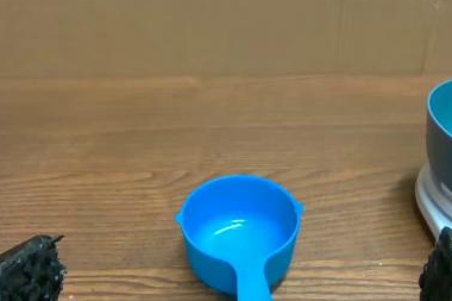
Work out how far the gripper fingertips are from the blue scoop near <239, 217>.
9.5 in.
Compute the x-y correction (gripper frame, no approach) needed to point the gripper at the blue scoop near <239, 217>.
0.3 in to the left / 5.8 in down.
